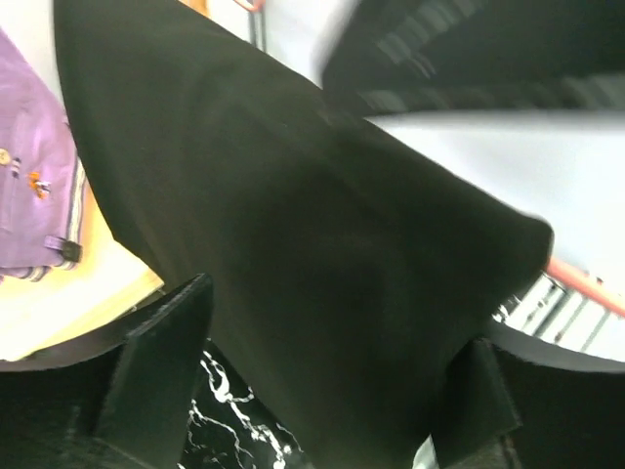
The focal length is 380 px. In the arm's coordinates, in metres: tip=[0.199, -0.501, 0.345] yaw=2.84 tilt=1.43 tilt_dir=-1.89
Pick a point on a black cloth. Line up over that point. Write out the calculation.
Black cloth: at (358, 263)
Going straight down, the gripper lands at: (308, 287)
Error right in the image ~ 0.013 m
Error up in the image ~ -0.008 m, after correcting for the viewing angle (in raw pixels, the point is above the landing spot)
Image right, in the arm's axes = (cos(yaw), sin(yaw)) = (cos(2.84), sin(2.84)) = (-0.955, 0.297)
Image up, in the arm's axes = (-sin(yaw), cos(yaw)) = (-0.297, -0.955)
Move = error right * image right + error up * image up = 0.013 * (-0.955, 0.297) + (-0.008) * (-0.297, -0.955) = (-0.010, 0.012) m
Goal = tip + move = (0.199, -0.501) + (-0.010, 0.012) = (0.189, -0.489) m
Distance to move = sqrt((-0.010)**2 + 0.012**2) = 0.016 m
Lined up already (within 0.02 m)? 0.016 < 0.02, so yes
